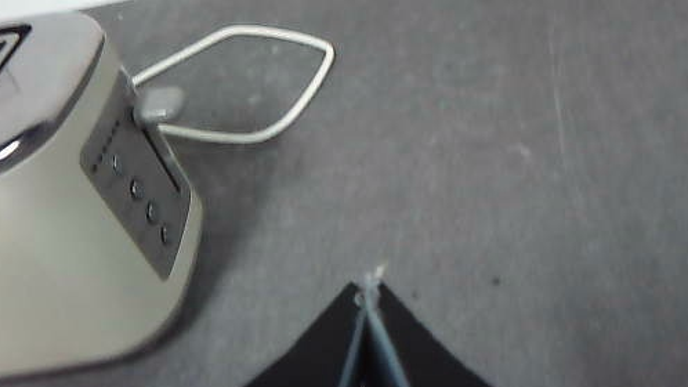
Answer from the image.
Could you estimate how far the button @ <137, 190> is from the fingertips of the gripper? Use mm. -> 271
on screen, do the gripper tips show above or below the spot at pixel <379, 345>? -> above
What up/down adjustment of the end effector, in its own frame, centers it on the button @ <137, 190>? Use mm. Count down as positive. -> 69
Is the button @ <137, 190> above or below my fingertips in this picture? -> above
